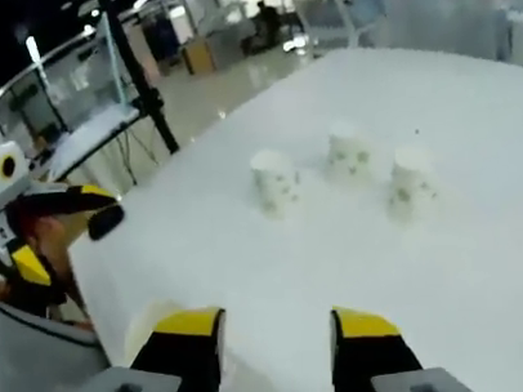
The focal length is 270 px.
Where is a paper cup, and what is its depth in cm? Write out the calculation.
Location: (278, 188)
Opposite edges: (272, 151), (284, 216)
Size in pixels = sqrt((284 - 272)**2 + (216 - 151)**2) = 66 px
True size ~ 9.2 cm
Distance from the camera = focal length * true size / size in pixels = 270 * 9.2 / 66 = 37.6 cm
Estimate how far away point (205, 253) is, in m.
0.367
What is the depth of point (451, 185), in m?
0.330
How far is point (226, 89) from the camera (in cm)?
377.3
